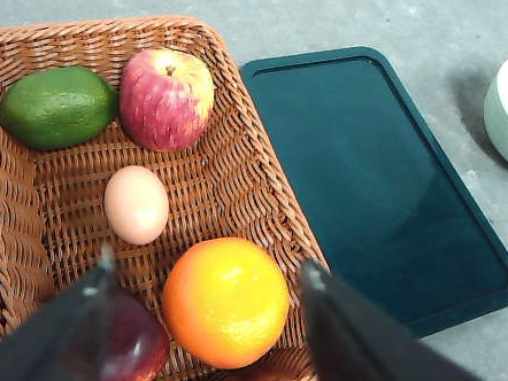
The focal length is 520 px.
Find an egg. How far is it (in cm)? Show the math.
Position in the image: (135, 200)
Opposite edges: (136, 165), (136, 243)
Span in pixels = 243 − 165 = 78 px
True span ≈ 5.4 cm
Distance = focal length × true span ÷ span in pixels = 520 × 5.4 ÷ 78 = 36.0 cm
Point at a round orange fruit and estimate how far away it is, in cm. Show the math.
Position in the image: (224, 295)
Opposite edges: (181, 257), (270, 346)
Span in pixels = √((270 − 181)² + (346 − 257)²) = 126 px
True span ≈ 7.4 cm
Distance = focal length × true span ÷ span in pixels = 520 × 7.4 ÷ 126 = 30.5 cm
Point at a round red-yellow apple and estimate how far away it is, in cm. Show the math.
Position in the image: (166, 99)
Opposite edges: (166, 49), (166, 150)
Span in pixels = 150 − 49 = 101 px
True span ≈ 7.4 cm
Distance = focal length × true span ÷ span in pixels = 520 × 7.4 ÷ 101 = 38.1 cm
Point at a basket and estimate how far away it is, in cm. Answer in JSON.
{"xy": [43, 226], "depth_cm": 36.1}
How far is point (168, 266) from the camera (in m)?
0.369
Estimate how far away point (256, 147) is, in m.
0.373
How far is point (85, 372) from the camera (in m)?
0.102
